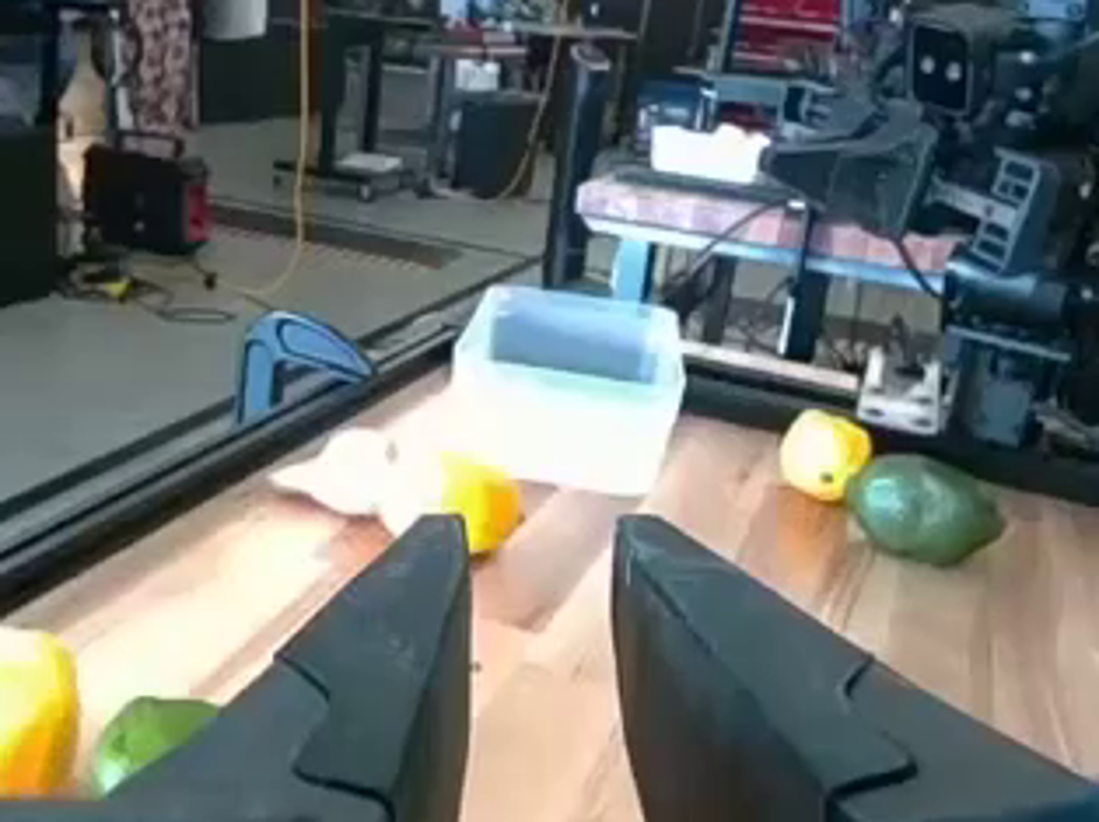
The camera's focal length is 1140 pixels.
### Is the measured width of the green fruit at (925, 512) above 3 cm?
yes

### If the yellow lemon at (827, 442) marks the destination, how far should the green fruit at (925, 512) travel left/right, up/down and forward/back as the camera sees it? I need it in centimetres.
left 2.7 cm, then up 3.1 cm, then forward 6.6 cm

